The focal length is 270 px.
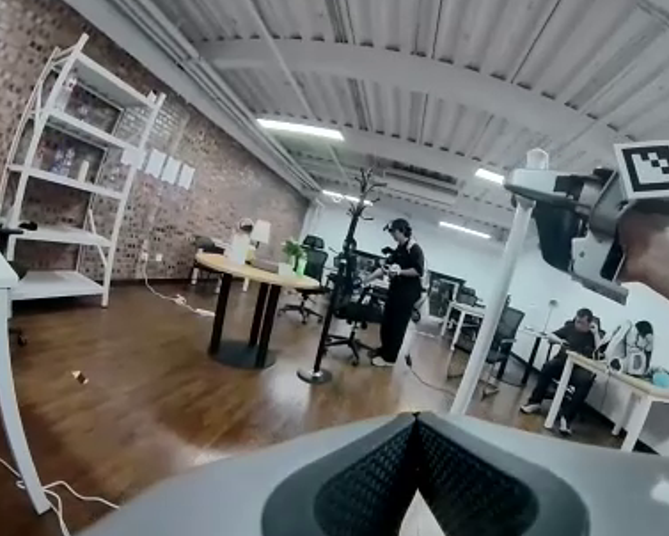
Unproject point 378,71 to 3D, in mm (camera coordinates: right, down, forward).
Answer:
(314, -1839, 2215)

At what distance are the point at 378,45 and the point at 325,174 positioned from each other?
3.43 metres

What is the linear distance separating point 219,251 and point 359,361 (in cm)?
287.0

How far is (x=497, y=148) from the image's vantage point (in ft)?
9.88

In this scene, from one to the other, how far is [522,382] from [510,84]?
358.2 cm

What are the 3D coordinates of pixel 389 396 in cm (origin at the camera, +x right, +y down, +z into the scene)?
(41.7, 107.3, 205.7)

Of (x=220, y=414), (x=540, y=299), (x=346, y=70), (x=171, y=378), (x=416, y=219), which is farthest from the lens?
(x=416, y=219)

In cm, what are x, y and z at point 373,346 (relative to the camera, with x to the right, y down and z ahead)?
(46.6, 99.8, 328.6)

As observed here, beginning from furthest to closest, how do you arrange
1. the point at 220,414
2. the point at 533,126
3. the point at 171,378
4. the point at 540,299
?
the point at 540,299, the point at 533,126, the point at 171,378, the point at 220,414

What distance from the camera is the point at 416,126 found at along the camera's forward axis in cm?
339.0

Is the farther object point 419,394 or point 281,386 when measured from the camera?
point 419,394

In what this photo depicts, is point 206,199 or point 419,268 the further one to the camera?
point 206,199

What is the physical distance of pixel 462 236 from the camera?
4772mm

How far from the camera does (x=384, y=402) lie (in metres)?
1.94

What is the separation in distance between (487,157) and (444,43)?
2.06 metres

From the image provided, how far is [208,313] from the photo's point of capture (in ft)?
10.24

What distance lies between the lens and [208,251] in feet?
13.57

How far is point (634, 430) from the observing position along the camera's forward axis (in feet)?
2.57

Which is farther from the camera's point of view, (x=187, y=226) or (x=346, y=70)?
(x=187, y=226)

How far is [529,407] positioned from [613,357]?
1120 millimetres

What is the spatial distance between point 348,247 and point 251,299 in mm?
2755

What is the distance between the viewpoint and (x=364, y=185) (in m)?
2.17

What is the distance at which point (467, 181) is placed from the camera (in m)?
4.26
